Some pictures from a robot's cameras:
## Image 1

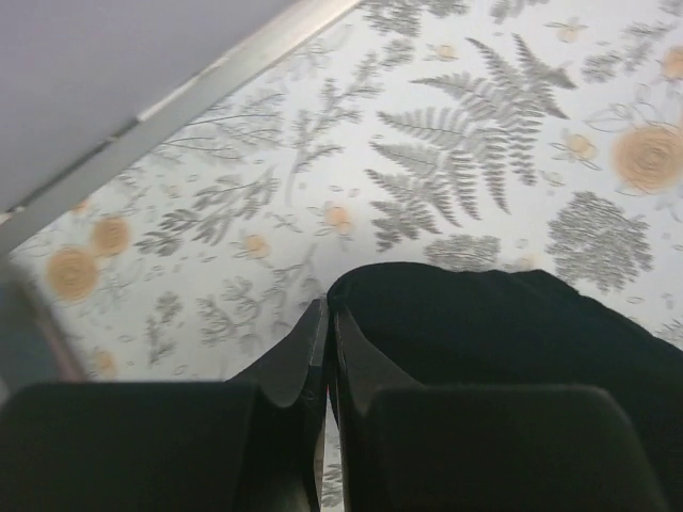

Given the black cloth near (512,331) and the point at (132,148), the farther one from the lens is the point at (132,148).
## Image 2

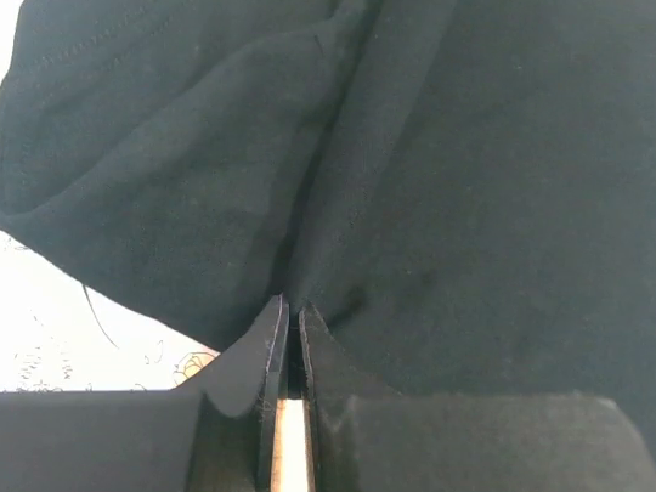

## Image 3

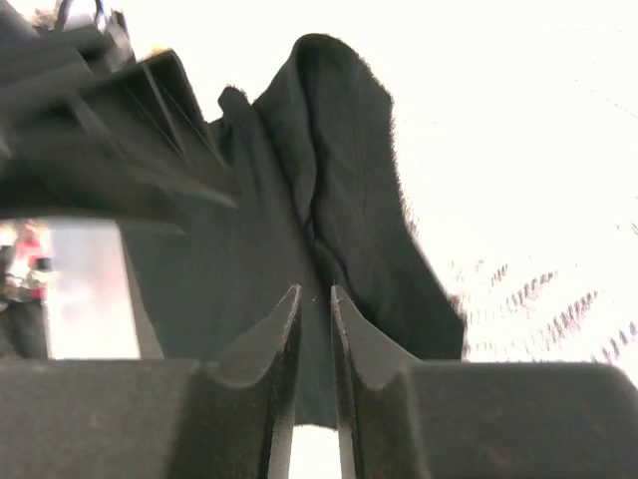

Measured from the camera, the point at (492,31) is 19 cm away.
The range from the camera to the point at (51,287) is 77 cm.
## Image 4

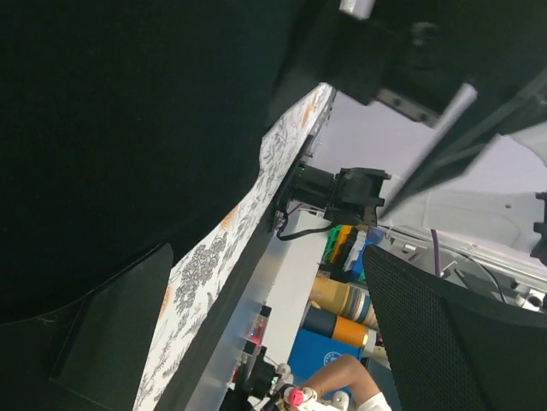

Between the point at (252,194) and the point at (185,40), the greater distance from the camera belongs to the point at (252,194).
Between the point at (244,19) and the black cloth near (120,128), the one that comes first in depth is the black cloth near (120,128).
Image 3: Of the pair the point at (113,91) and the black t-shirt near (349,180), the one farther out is the black t-shirt near (349,180).
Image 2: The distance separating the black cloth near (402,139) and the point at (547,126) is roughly 6 cm.
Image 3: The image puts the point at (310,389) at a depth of 24 cm.
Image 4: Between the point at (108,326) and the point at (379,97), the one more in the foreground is the point at (108,326).
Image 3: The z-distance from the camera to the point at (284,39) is 28 cm.
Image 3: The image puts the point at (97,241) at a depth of 57 cm.
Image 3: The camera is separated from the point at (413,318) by 22 cm.
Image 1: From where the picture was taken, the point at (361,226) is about 27 cm away.
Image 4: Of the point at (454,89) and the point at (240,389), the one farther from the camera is the point at (240,389).
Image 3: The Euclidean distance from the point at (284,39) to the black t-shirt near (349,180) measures 13 cm.
